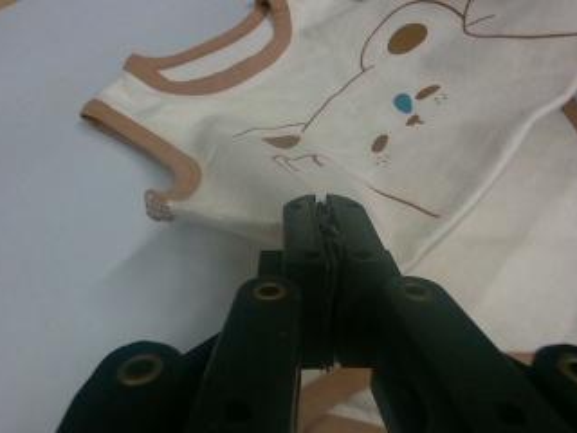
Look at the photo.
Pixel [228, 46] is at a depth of 11 in.
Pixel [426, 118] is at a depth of 8 in.
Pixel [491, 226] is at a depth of 8 in.
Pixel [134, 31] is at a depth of 11 in.
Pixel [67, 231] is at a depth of 8 in.
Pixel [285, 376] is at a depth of 2 in.
